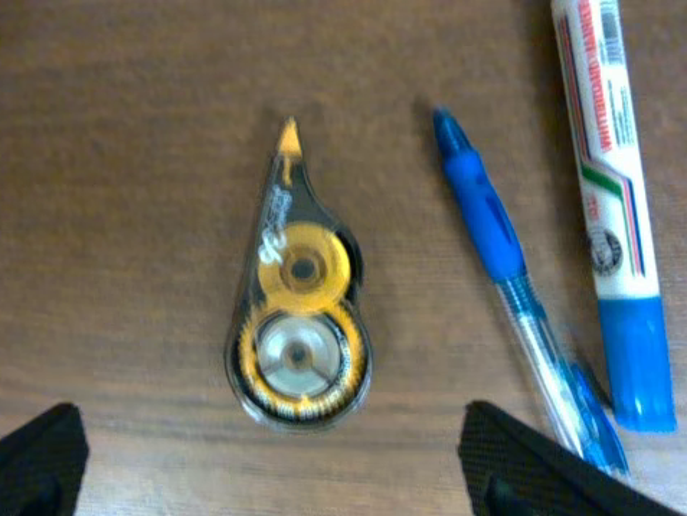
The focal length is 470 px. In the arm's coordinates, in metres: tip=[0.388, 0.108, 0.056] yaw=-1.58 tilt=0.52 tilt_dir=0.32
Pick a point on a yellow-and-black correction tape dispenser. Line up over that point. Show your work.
Yellow-and-black correction tape dispenser: at (298, 345)
Spot straight below the gripper: (307, 372)
Offset right in the picture ~ -0.002 m
Offset up in the picture ~ 0.009 m
Picture right, in the arm's axes = (cos(yaw), sin(yaw)) = (cos(-1.58), sin(-1.58)) = (-0.009, -1.000)
Picture up, in the arm's axes = (-sin(yaw), cos(yaw)) = (1.000, -0.009)
Move = offset right * picture right + offset up * picture up = -0.002 * (-0.009, -1.000) + 0.009 * (1.000, -0.009) = (0.009, 0.002) m
New position = tip + move = (0.388, 0.108) + (0.009, 0.002) = (0.397, 0.110) m
Length of the move = sqrt(0.009**2 + 0.002**2) = 0.009 m
Lined up to begin with (within 0.02 m)? 0.009 < 0.02, so yes
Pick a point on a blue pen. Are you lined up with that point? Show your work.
Blue pen: at (586, 434)
Spot straight below the gripper: (307, 372)
Offset right in the picture ~ 0.084 m
Offset up in the picture ~ -0.016 m
Picture right, in the arm's axes = (cos(yaw), sin(yaw)) = (cos(-1.58), sin(-1.58)) = (-0.009, -1.000)
Picture up, in the arm's axes = (-sin(yaw), cos(yaw)) = (1.000, -0.009)
Move = offset right * picture right + offset up * picture up = 0.084 * (-0.009, -1.000) + (-0.016) * (1.000, -0.009) = (-0.017, -0.084) m
New position = tip + move = (0.388, 0.108) + (-0.017, -0.084) = (0.371, 0.024) m
Length of the move = sqrt((-0.017)**2 + (-0.084)**2) = 0.086 m
Lined up (within 0.02 m)? 0.086 >= 0.02, so no
